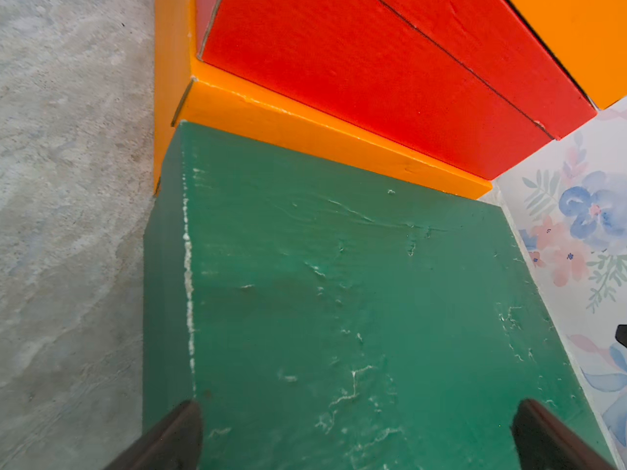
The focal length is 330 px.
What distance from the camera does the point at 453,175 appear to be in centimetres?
32.0

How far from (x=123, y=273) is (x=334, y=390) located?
0.548ft

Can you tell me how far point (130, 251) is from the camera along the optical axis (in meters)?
0.25

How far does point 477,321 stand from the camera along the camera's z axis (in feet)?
0.77

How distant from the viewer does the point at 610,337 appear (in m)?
0.55

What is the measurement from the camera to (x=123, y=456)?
0.08 metres

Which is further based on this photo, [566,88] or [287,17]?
[566,88]

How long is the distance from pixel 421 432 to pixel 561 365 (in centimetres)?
20.5

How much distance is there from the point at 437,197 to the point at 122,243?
0.797ft

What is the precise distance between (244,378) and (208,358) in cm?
1.6

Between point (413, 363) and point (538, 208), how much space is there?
0.69m

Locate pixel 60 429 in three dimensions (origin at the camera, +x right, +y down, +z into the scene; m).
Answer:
(-0.129, 0.095, 0.195)

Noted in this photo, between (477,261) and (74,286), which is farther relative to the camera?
(477,261)

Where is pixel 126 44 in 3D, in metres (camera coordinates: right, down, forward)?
(-0.166, -0.163, 0.324)

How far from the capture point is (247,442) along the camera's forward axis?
0.13m

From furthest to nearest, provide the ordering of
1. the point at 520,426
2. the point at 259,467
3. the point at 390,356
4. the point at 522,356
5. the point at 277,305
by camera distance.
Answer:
the point at 522,356, the point at 390,356, the point at 277,305, the point at 259,467, the point at 520,426

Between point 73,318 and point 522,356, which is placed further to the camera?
point 522,356

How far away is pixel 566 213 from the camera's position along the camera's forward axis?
0.63m

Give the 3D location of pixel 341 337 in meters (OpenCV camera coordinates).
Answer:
(0.016, 0.049, 0.166)

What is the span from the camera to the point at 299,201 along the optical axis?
0.19 metres

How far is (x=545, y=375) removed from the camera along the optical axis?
25.3cm

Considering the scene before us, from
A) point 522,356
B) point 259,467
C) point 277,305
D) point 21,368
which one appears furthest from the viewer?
point 522,356

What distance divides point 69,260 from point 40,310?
1.20 inches
